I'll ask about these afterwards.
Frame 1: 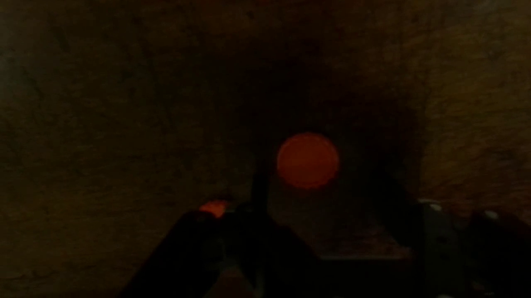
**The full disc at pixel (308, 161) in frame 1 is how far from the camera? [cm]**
15.3

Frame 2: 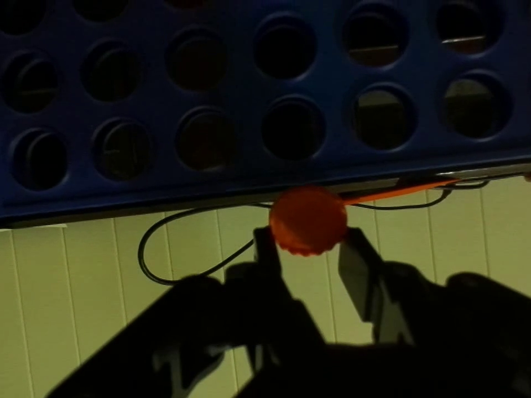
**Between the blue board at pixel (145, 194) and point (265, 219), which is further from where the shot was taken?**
point (265, 219)

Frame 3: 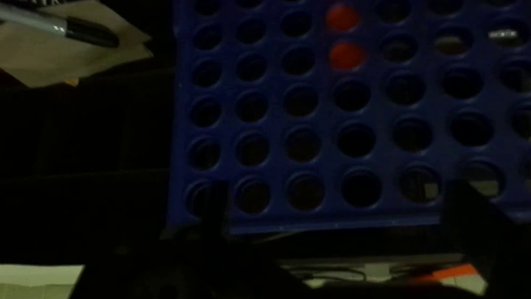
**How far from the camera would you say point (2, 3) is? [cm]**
35.1

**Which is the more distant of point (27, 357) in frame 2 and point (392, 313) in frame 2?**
point (27, 357) in frame 2

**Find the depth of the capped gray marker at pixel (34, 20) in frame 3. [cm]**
36.1

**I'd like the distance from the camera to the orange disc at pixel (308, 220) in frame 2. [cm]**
16.0

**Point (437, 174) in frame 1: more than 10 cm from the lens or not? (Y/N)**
Y

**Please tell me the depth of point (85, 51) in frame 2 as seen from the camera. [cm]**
15.7

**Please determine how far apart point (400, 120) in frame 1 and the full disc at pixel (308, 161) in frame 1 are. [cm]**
4.8

